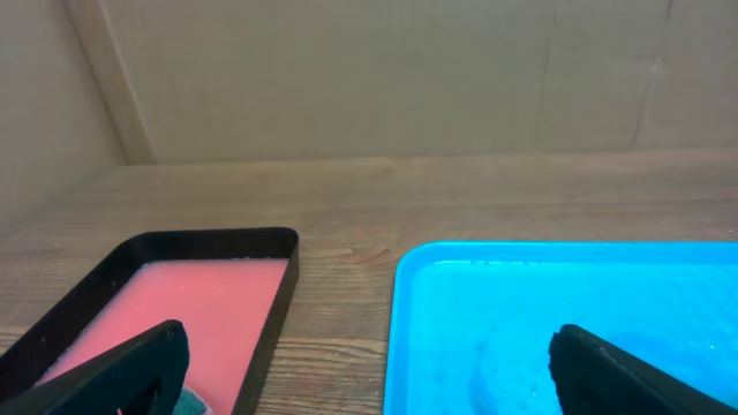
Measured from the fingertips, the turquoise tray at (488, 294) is 0.258 m away.
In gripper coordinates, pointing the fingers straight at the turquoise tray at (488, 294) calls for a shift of 0.104 m to the right and 0.140 m down.
